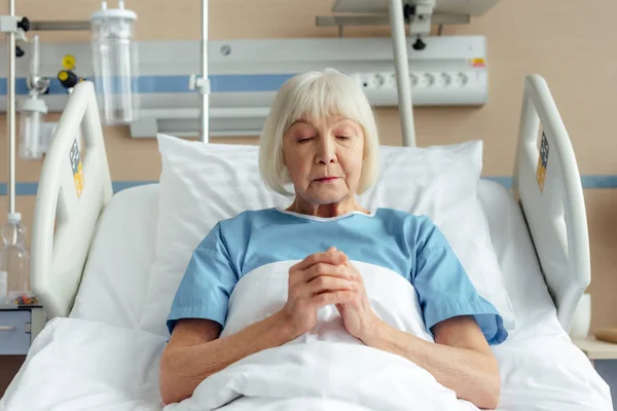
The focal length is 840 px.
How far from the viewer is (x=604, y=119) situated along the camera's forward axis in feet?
10.9

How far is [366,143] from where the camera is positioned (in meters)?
1.88

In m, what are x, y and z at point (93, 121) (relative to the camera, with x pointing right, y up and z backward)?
(-0.61, 0.24, -2.35)

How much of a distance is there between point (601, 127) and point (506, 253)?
1.38 m

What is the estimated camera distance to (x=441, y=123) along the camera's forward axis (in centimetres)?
332

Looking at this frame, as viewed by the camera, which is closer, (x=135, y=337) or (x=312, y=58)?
(x=135, y=337)

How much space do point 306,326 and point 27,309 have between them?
106cm

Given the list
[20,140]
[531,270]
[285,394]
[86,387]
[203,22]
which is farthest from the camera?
[20,140]

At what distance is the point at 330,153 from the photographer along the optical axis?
1747 millimetres

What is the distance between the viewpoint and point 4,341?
7.34ft

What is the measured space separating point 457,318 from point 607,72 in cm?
203

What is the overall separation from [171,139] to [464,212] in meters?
0.82

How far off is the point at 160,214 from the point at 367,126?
65cm

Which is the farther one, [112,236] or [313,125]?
[112,236]

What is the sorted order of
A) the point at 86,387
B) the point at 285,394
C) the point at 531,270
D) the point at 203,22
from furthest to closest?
the point at 203,22 > the point at 531,270 > the point at 86,387 > the point at 285,394

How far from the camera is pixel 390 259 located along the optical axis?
177 cm

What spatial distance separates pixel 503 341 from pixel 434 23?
170 centimetres

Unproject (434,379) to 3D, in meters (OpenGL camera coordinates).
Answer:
(0.22, -0.30, -1.46)

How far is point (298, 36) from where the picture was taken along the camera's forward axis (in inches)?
131

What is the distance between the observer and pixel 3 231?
2.89 metres

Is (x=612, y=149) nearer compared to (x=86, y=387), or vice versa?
(x=86, y=387)

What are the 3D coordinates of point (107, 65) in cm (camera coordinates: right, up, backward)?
(-69, 48, -286)

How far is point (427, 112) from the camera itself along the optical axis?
3316 mm
